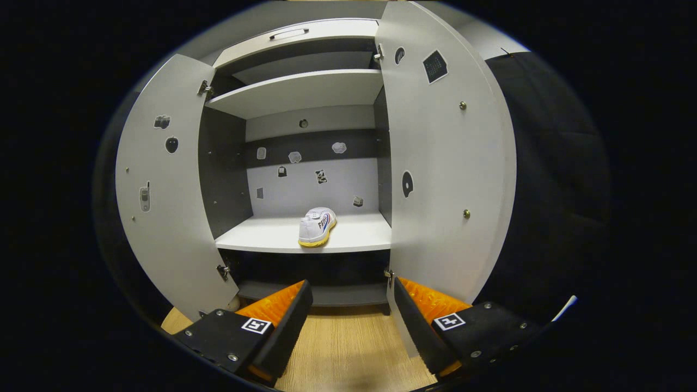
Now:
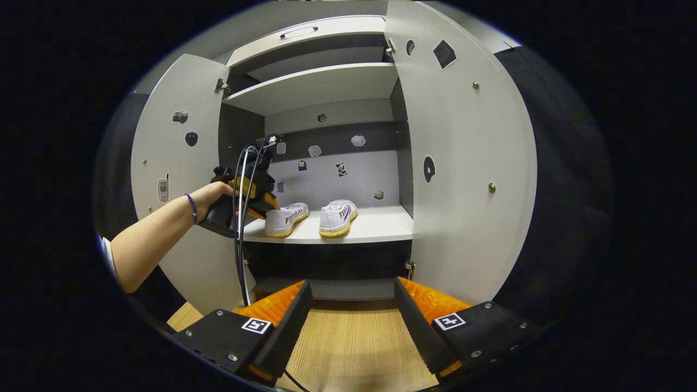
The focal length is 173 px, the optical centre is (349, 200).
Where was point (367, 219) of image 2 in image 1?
[347, 227]
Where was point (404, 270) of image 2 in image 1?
[383, 278]
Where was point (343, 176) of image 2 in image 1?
[322, 183]
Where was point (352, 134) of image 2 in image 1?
[333, 140]
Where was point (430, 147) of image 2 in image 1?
[410, 161]
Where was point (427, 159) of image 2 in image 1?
[405, 174]
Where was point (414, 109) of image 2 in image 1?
[396, 121]
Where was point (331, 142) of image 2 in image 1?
[312, 149]
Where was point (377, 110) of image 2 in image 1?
[359, 117]
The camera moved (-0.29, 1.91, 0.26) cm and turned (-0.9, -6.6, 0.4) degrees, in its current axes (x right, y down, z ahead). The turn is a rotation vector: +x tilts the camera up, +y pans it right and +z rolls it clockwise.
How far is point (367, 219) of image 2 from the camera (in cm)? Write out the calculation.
Match in image 1: (347, 227)
Lens distortion: small
Corrected for the turn = (347, 227) rotated by (0.9, 6.6, -0.4) degrees = (367, 224)
Parallax in y = 224 - 219 = 5 px, too small to triangulate
Depth ≈ 49.7 cm
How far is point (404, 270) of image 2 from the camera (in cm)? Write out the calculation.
Match in image 1: (383, 278)
Lens distortion: too large to triangulate
Depth ≈ 49.9 cm
